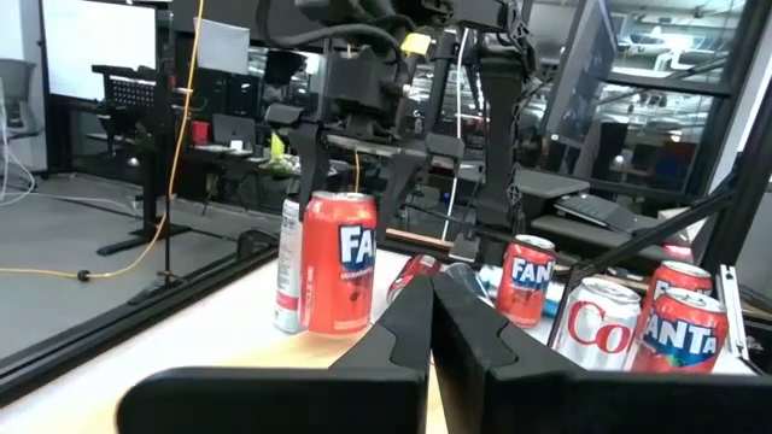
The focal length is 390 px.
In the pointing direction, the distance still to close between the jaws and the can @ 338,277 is 7.9 in.
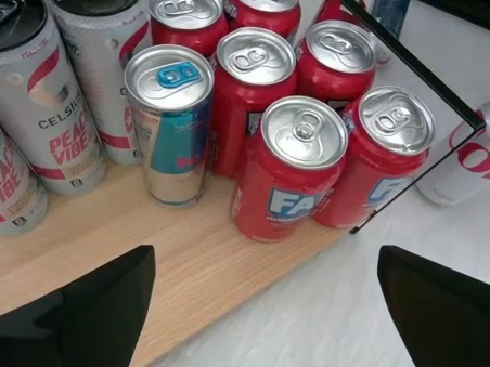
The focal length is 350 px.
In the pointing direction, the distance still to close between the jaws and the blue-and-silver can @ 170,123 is 4.3 in.
